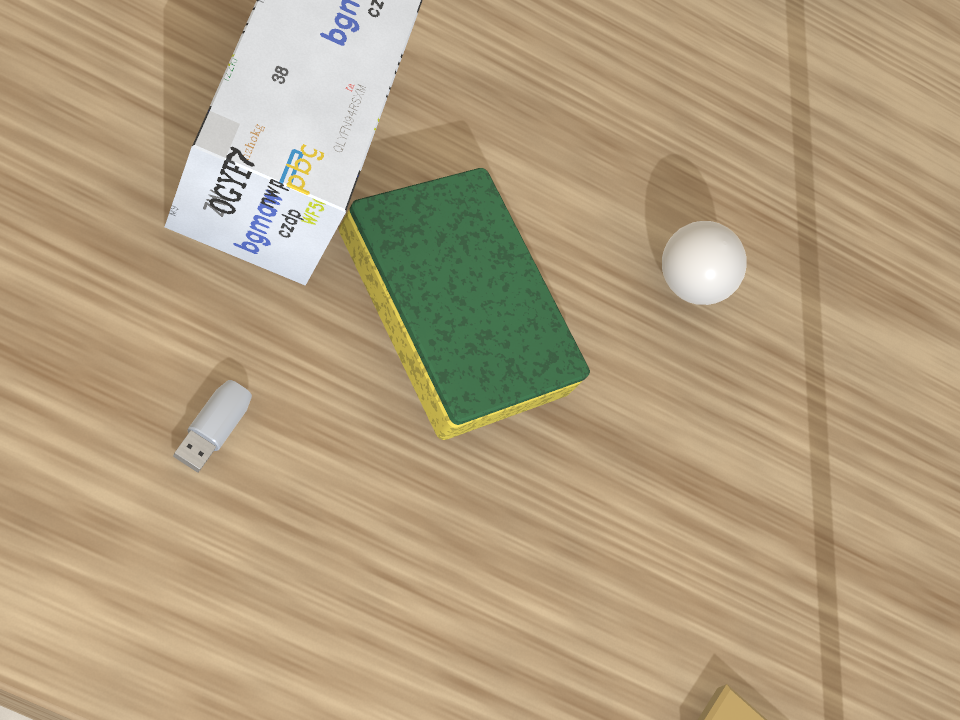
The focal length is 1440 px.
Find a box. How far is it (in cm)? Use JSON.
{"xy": [291, 129], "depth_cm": 57.4}
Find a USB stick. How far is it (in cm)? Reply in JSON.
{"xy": [213, 424], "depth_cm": 57.1}
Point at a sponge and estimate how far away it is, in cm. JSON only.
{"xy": [462, 301], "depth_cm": 61.9}
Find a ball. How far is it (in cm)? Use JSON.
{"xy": [704, 262], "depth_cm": 66.2}
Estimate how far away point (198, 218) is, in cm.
59.8
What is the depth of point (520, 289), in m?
0.633
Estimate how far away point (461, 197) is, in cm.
64.2
